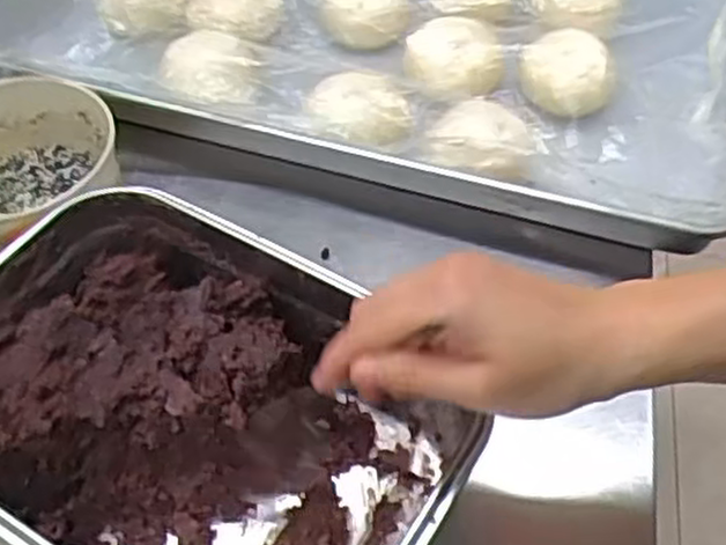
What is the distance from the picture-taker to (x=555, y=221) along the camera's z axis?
613 millimetres

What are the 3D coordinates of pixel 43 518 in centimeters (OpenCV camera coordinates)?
(-17.2, 13.3, 48.1)

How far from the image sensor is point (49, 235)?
521 mm

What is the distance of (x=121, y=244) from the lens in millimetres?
555

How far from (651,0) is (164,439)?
52.9 cm

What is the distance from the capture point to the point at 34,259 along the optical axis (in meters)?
0.522

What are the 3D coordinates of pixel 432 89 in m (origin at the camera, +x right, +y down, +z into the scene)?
(0.053, -0.139, 0.664)

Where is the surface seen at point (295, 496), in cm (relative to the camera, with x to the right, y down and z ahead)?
(-3.8, 12.5, 49.2)

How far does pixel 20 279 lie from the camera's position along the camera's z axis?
52.1 centimetres

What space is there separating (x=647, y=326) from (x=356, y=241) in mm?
289

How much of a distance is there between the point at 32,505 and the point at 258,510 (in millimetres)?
121

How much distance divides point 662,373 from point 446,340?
0.307ft

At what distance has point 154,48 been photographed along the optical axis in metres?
0.729

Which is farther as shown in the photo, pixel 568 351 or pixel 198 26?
pixel 198 26

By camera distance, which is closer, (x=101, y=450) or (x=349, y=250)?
(x=101, y=450)

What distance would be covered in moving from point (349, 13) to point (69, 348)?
38.7 centimetres

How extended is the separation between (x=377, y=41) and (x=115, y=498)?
42.0cm

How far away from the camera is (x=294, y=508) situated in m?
0.491

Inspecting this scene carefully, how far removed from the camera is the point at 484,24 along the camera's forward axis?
69.4 cm

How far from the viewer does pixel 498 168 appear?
593mm

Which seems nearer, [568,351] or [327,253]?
[568,351]

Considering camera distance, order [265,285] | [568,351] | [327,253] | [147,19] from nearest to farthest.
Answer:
[568,351] → [265,285] → [327,253] → [147,19]

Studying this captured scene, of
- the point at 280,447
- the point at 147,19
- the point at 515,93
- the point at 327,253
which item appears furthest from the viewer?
the point at 147,19
